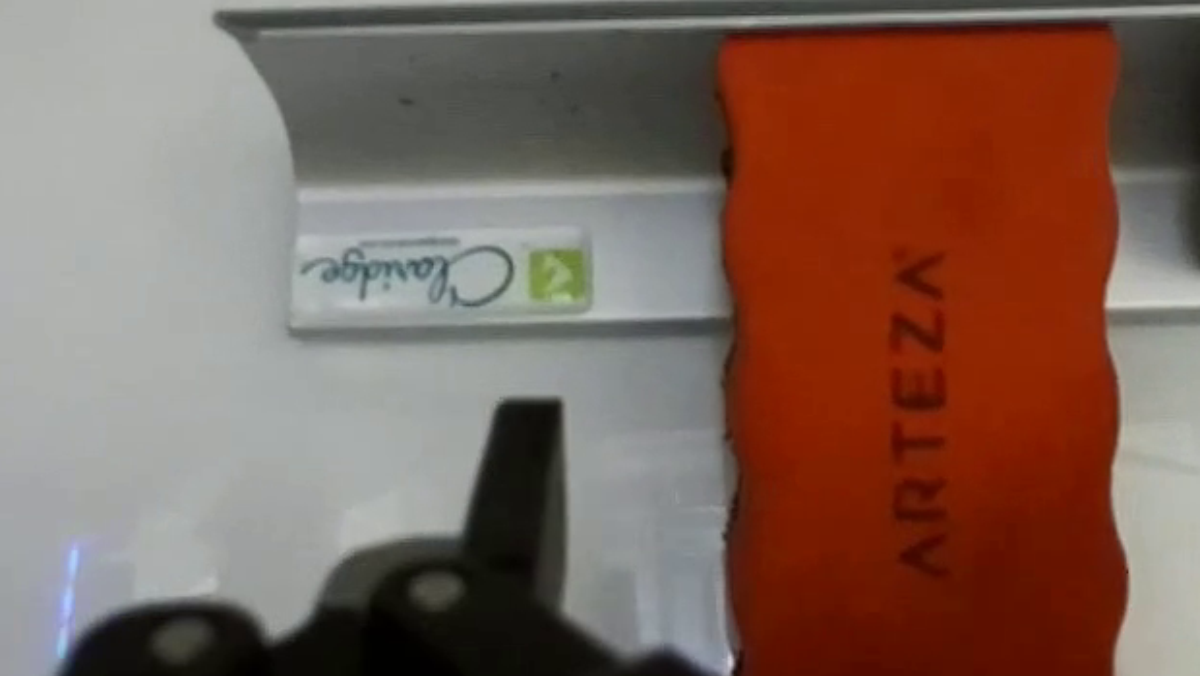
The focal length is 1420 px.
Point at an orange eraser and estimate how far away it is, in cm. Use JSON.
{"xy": [926, 570], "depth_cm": 18.4}
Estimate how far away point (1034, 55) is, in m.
0.197
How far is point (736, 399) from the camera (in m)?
0.193
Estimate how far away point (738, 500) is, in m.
0.191
